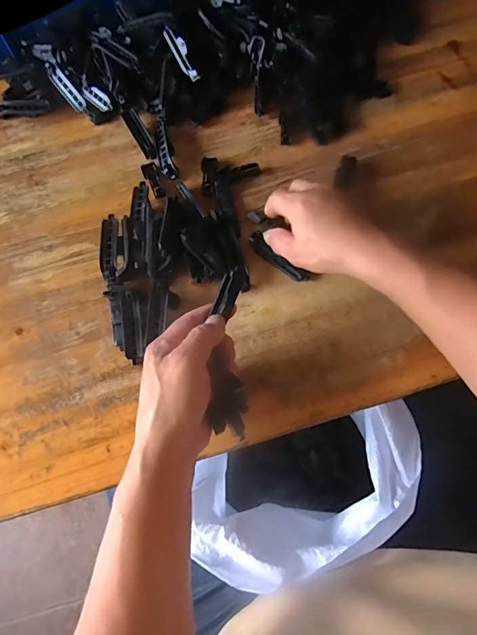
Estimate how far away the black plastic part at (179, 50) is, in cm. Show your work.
Edge pixels: (167, 26), (195, 82)
Actual span ~ 7.4 cm
Apparent span = sqrt((195 - 167)**2 + (82 - 26)**2) = 63 px
Focal length ~ 430 px
Depth = focal length * actual span / apparent span = 430 * 7.4 / 63 = 50.5 cm
